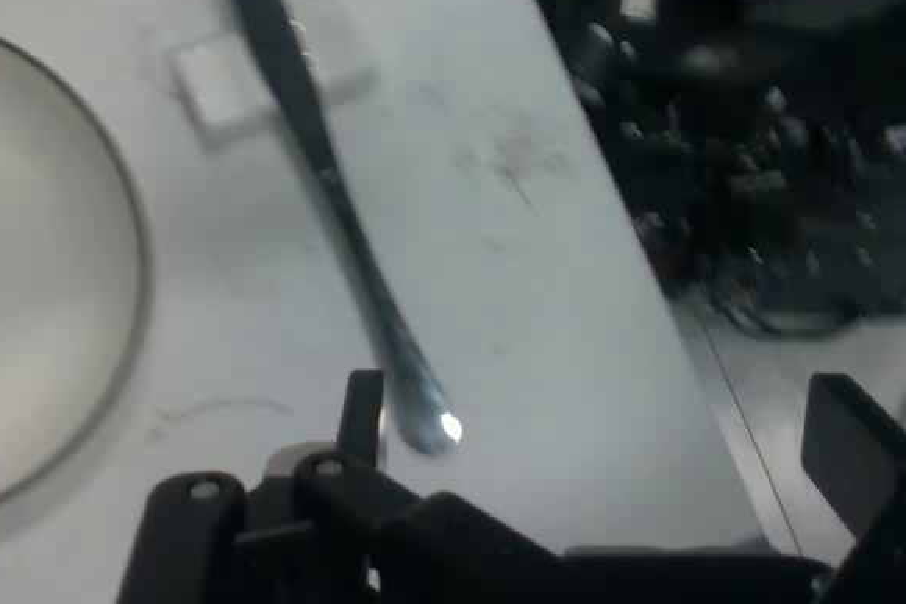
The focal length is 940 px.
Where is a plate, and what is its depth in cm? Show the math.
Position in the image: (36, 228)
Edges: (39, 63), (39, 472)
Size in the image = 472 - 63 = 409 px
Real size ≈ 15.6 cm
Distance from the camera = focal length * real size / size in the image = 940 * 15.6 / 409 = 35.9 cm
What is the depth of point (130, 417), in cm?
37.7
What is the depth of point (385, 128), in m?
0.396
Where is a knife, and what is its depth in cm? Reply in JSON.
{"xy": [428, 425], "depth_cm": 38.6}
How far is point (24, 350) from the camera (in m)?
0.368
